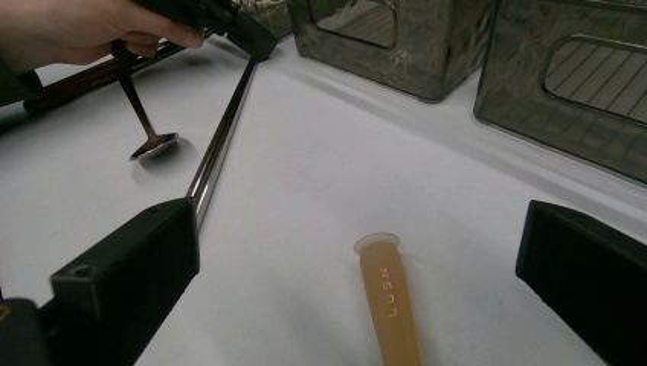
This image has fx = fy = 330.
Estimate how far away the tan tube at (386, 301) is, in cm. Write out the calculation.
Actual size: about 1.6 cm
Edge pixels: (368, 305), (409, 297)
Size in the image = sqrt((409 - 368)^2 + (305 - 297)^2) = 42 px
Distance = focal length * actual size / size in the image = 330 * 1.6 / 42 = 12.6 cm
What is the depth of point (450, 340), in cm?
12.8
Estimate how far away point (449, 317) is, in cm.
13.4
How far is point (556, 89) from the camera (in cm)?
21.4
